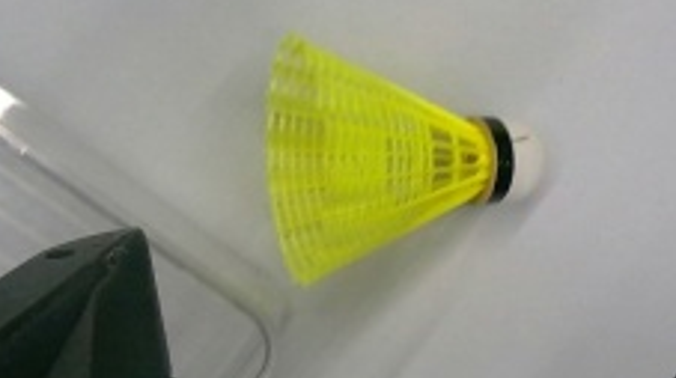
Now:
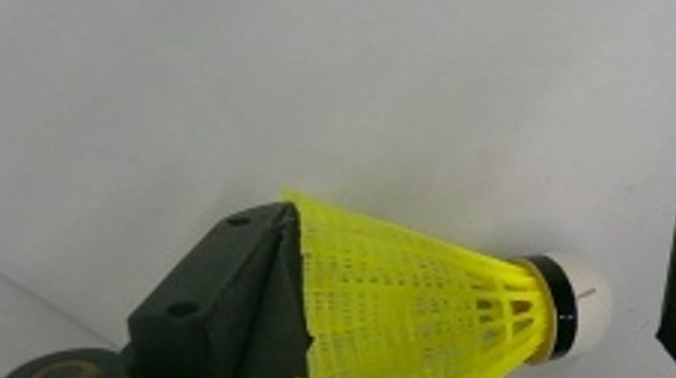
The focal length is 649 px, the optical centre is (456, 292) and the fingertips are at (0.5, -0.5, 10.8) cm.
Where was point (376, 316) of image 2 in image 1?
[354, 151]
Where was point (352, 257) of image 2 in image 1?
[341, 100]
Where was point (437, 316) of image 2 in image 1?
[401, 157]
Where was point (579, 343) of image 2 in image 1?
[514, 189]
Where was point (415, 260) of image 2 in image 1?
[390, 111]
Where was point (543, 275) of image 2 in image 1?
[492, 133]
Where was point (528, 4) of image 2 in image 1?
out of view
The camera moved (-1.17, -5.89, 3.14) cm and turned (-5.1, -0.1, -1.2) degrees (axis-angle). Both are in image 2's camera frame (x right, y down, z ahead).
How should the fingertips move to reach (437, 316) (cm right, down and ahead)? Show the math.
Same point in image 1: (401, 157)
Lens distortion: small
Without the rotation = (401, 157) rotated by (5.1, 0.1, 1.2) degrees = (404, 94)
Disparity in y = 94 − 316 = -222 px
Pixels from centre = 94 − 292 = -198 px
Depth = (focal length × move down − pixels from centre × move ahead) / disparity = (649 × (-5.89) − (-198) × 3.14) / (-222) = (-3822.61 − (-621.72)) / (-222) = -3200.89 / (-222) = 14.4 cm
Right of the camera = (x − centre x) × depth / focal length = (437 − 456) × 14.4 / 649 = -0.4 cm
Down from the camera = (y − centre y) × depth / focal length = (316 − 292) × 14.4 / 649 = 0.5 cm
Offset = (right, down, depth) − fingertips = (-0.4, 0.5, 14.4) − (0.5, -0.5, 10.8) = (-0.9, 1.0, 3.6) cm
If I closed now, would that point be between the fingertips? no
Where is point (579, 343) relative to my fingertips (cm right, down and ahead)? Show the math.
Same point in image 1: (514, 189)
Lens distortion: small
Without the rotation = (514, 189) rotated by (5.1, 0.1, 1.2) degrees = (519, 130)
Disparity in y = 130 − 343 = -213 px
Pixels from centre = 130 − 292 = -162 px
Depth = (focal length × move down − pixels from centre × move ahead) / disparity = (649 × (-5.89) − (-162) × 3.14) / (-213) = (-3822.61 − (-508.68)) / (-213) = -3313.93 / (-213) = 15.6 cm
Right of the camera = (x − centre x) × depth / focal length = (579 − 456) × 15.6 / 649 = 3.0 cm
Down from the camera = (y − centre y) × depth / focal length = (343 − 292) × 15.6 / 649 = 1.2 cm
Offset = (right, down, depth) − fingertips = (3.0, 1.2, 15.6) − (0.5, -0.5, 10.8) = (2.5, 1.7, 4.8) cm
If I closed now, would that point be between the fingertips? no
